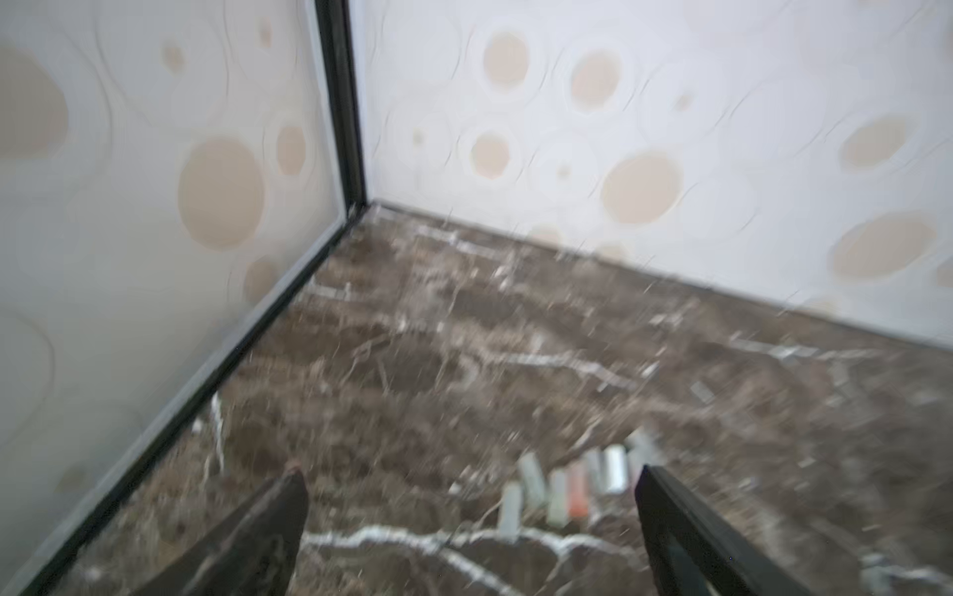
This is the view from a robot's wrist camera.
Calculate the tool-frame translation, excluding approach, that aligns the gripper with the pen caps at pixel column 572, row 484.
Move the gripper 85 mm right and 173 mm down.
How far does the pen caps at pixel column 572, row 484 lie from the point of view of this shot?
That's 284 mm.
